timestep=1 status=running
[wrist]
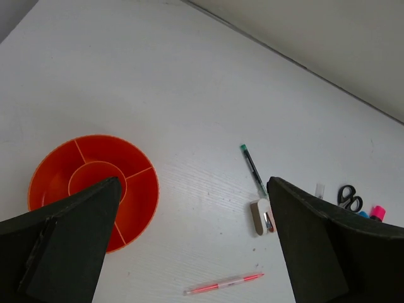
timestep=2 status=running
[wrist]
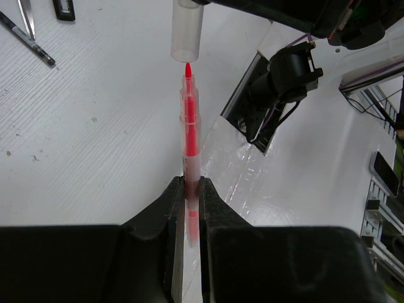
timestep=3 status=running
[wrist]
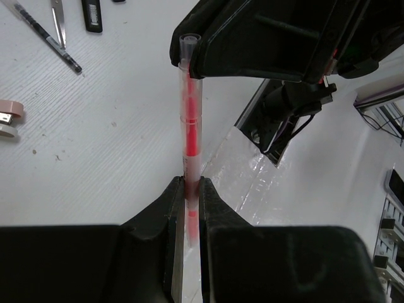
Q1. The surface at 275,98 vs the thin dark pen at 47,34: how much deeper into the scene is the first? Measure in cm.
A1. About 14.1 centimetres.

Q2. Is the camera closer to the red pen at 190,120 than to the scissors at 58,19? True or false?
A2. True.

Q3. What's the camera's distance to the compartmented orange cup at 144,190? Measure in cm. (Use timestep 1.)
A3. About 34.6 centimetres.

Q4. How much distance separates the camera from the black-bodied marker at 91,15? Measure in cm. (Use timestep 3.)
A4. About 37.1 centimetres.

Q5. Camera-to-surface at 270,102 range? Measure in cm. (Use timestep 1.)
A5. About 57.5 centimetres.

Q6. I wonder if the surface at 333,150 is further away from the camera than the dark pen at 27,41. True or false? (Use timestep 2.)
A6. True.

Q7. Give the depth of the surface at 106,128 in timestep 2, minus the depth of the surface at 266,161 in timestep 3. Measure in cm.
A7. -14.3 centimetres.

